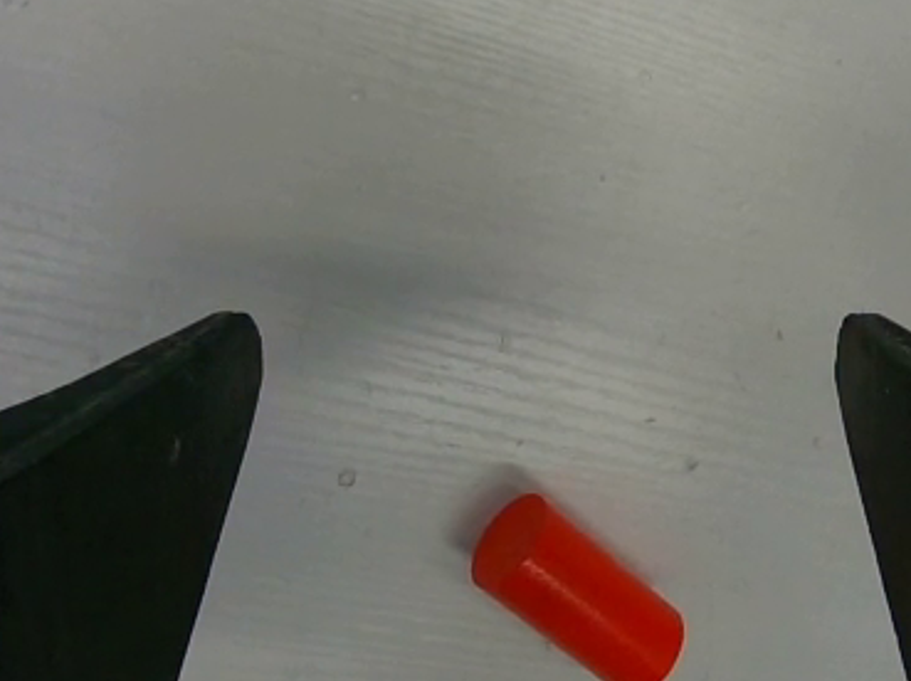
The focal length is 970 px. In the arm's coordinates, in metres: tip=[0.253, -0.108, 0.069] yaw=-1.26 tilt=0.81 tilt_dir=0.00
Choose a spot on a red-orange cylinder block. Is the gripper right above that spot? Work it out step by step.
Red-orange cylinder block: at (534, 561)
Going straight down, the gripper lands at: (451, 309)
Gap right in the picture ≈ 0.015 m
Gap up in the picture ≈ -0.054 m
Picture right, in the arm's axes = (cos(yaw), sin(yaw)) = (cos(-1.26), sin(-1.26)) = (0.306, -0.952)
Picture up, in the arm's axes = (-sin(yaw), cos(yaw)) = (0.952, 0.306)
Move = gap right × picture right + gap up × picture up = 0.015 × (0.306, -0.952) + (-0.054) × (0.952, 0.306) = (-0.047, -0.031) m
Goal = tip + move = (0.253, -0.108) + (-0.047, -0.031) = (0.206, -0.139) m
Distance to move = √((-0.047)² + (-0.031)²) = 0.056 m
Lined up (within 0.02 m)? 0.056 ≥ 0.02, so no
